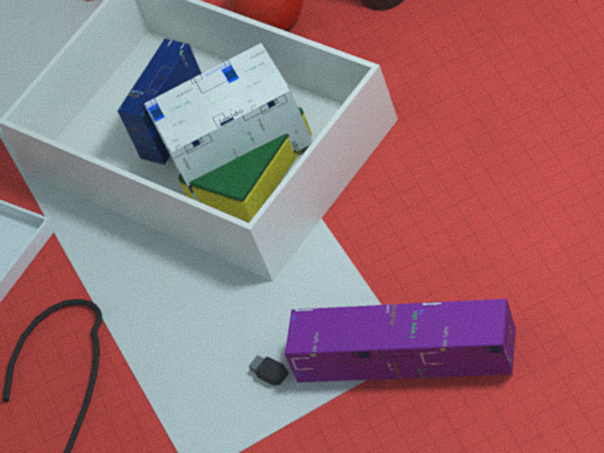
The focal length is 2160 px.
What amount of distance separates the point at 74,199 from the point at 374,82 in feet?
1.016

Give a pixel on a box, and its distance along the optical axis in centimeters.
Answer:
(226, 114), 190.6 centimeters

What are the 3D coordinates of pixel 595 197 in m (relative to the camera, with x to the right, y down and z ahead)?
(0.253, -0.025, 1.856)

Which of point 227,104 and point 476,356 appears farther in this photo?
point 227,104

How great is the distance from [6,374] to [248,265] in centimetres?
23.5

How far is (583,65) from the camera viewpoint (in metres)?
1.952

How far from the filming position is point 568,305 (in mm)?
1795

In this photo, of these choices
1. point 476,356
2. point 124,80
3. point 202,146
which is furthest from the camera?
point 124,80

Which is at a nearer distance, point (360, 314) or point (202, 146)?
point (360, 314)

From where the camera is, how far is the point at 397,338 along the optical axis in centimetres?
176.2

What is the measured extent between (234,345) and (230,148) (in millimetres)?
185

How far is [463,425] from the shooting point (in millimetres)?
1749

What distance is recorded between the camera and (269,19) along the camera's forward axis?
2034 millimetres

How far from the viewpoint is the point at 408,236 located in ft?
6.176

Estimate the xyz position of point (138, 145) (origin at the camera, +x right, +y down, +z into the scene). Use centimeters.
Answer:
(-15.1, -7.5, 199.4)

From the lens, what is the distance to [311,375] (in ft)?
5.913

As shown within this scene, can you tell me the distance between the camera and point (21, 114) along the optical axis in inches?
78.87

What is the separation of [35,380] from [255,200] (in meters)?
0.251
